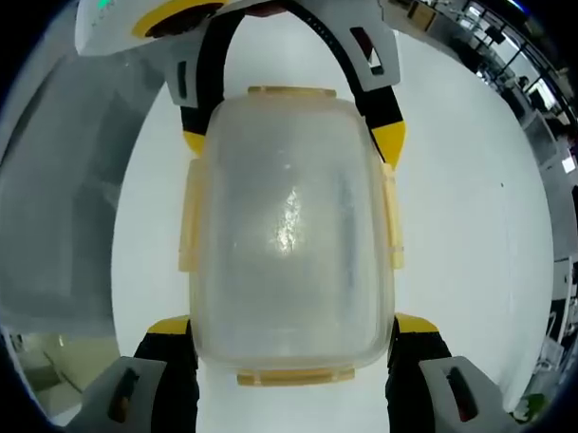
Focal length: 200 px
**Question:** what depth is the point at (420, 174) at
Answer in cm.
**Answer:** 19.1 centimetres

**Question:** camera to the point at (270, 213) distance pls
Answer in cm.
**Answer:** 12.0 centimetres

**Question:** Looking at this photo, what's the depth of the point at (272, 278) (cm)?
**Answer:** 11.0 centimetres

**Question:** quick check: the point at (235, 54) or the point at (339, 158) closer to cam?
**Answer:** the point at (339, 158)

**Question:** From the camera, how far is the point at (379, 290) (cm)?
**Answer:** 10.2 centimetres

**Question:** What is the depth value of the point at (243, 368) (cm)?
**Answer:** 8.8 centimetres

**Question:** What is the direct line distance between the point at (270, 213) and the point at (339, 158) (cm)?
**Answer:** 5.8 centimetres

